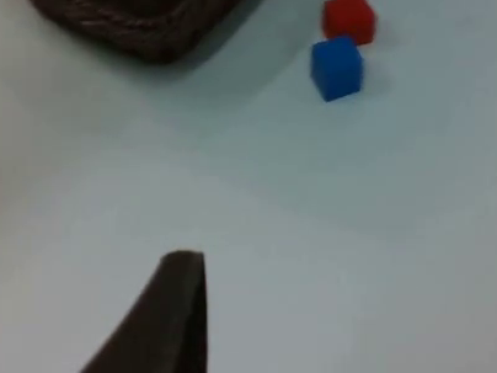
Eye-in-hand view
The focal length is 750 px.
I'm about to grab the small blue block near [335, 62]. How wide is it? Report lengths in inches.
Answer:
1.5 inches
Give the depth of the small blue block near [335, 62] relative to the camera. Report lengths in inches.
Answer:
19.8 inches
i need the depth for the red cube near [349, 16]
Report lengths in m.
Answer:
0.534 metres
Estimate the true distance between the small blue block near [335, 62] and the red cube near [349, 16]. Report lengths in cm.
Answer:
4.9 centimetres
